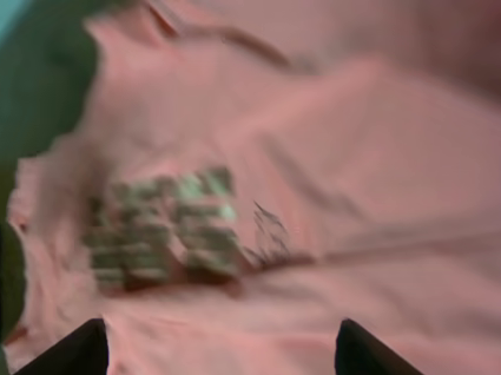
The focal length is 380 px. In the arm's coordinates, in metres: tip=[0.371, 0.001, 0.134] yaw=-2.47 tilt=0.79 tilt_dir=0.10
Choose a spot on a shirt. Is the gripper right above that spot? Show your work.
Shirt: pixel (414, 236)
Where the gripper would land: (394, 269)
Offset right in the image ≈ 0.009 m
Offset up in the image ≈ 0.018 m
Image right, in the arm's axes = (cos(yaw), sin(yaw)) = (cos(-2.47), sin(-2.47)) = (-0.783, -0.622)
Image up, in the arm's axes = (-sin(yaw), cos(yaw)) = (0.622, -0.783)
Move = offset right × image right + offset up × image up = 0.009 × (-0.783, -0.622) + 0.018 × (0.622, -0.783) = (0.004, -0.020) m
Goal = tip + move = (0.371, 0.001) + (0.004, -0.020) = (0.375, -0.019) m
Distance to move = √(0.004² + (-0.020)²) = 0.02040 m
Lined up (within 0.02 m)? 0.02040 ≥ 0.02, so no
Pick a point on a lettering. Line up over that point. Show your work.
Lettering: pixel (162, 224)
Where the gripper would land: (394, 269)
Offset right in the image ≈ -0.187 m
Offset up in the image ≈ 0.015 m
Image right, in the arm's axes = (cos(yaw), sin(yaw)) = (cos(-2.47), sin(-2.47)) = (-0.783, -0.622)
Image up, in the arm's axes = (-sin(yaw), cos(yaw)) = (0.622, -0.783)
Move = offset right × image right + offset up × image up = -0.187 × (-0.783, -0.622) + 0.015 × (0.622, -0.783) = (0.156, 0.105) m
Goal = tip + move = (0.371, 0.001) + (0.156, 0.105) = (0.527, 0.106) m
Distance to move = √(0.156² + 0.105²) = 0.188 m
Lined up before the move (within 0.02 m)? 0.188 ≥ 0.02, so no
